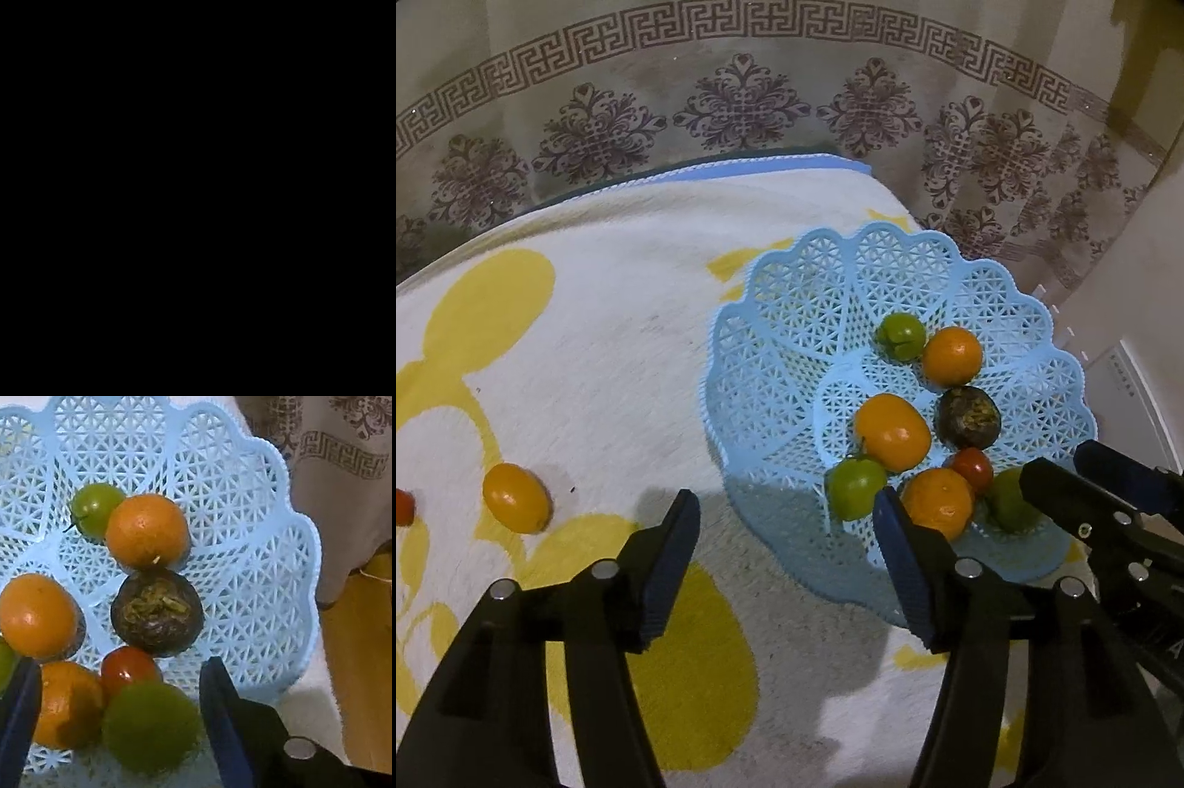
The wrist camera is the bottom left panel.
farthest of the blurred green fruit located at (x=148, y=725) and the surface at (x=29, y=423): the surface at (x=29, y=423)
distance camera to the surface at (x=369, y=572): 38 in
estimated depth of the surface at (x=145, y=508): 7 in
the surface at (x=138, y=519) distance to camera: 7 in
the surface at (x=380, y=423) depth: 18 in
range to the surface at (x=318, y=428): 21 in
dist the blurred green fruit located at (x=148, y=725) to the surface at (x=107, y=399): 6 in
